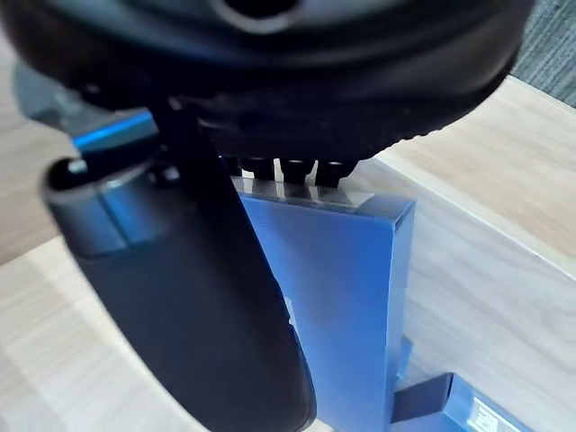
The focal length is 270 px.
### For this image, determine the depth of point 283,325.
2.9 inches

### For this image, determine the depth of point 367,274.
5.2 inches

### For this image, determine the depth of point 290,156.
3.2 inches

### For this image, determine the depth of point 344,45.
1.7 inches

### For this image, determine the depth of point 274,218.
5.1 inches

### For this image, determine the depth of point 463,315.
7.5 inches

